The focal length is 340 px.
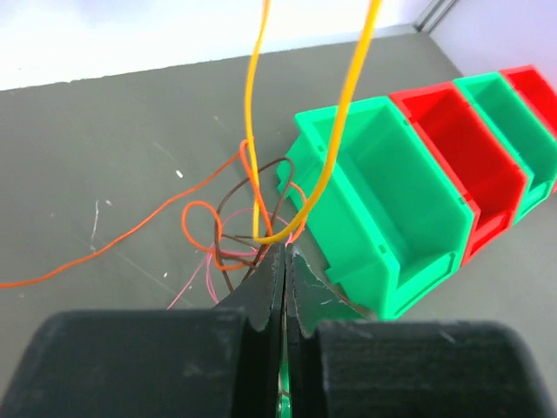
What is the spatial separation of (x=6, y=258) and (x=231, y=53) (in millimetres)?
307

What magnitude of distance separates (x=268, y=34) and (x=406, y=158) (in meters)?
0.253

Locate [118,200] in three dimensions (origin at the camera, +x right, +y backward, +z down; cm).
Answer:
(-12.9, -26.6, -0.7)

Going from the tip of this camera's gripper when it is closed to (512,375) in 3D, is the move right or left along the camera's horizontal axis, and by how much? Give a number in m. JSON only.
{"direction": "right", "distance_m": 0.019}

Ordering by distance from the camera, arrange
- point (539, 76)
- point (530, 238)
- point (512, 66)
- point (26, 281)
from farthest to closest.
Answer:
point (512, 66) → point (539, 76) → point (530, 238) → point (26, 281)

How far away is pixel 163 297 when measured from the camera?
0.248m

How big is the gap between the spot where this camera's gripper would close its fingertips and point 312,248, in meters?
0.168

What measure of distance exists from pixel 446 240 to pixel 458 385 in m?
0.324

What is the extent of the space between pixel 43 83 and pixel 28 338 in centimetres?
21.3

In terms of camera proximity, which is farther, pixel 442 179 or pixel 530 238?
pixel 530 238

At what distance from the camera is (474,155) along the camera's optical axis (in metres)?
0.393

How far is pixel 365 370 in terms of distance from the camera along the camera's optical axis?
30 millimetres

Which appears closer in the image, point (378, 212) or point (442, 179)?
point (442, 179)

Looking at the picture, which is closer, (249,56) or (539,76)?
(249,56)

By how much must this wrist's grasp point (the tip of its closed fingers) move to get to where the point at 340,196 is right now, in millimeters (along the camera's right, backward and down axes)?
(43, -109, -29)

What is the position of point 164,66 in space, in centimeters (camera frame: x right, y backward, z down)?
(-12.1, -34.6, -14.6)

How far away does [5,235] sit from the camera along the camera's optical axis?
0.227 meters

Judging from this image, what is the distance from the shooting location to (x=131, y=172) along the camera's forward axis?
0.281 metres

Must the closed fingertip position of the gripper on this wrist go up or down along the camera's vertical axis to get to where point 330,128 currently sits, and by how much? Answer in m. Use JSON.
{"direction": "up", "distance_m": 0.091}

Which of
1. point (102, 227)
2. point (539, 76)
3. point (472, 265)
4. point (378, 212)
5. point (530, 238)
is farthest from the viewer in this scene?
point (539, 76)

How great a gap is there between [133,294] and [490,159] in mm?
387

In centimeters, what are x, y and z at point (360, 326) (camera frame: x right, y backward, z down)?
(0.8, -3.3, 1.1)

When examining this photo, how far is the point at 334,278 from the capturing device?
0.296 m

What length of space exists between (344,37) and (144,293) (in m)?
0.468

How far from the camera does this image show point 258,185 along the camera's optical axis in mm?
319

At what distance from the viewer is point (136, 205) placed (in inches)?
10.63

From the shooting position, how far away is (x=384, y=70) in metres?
0.504
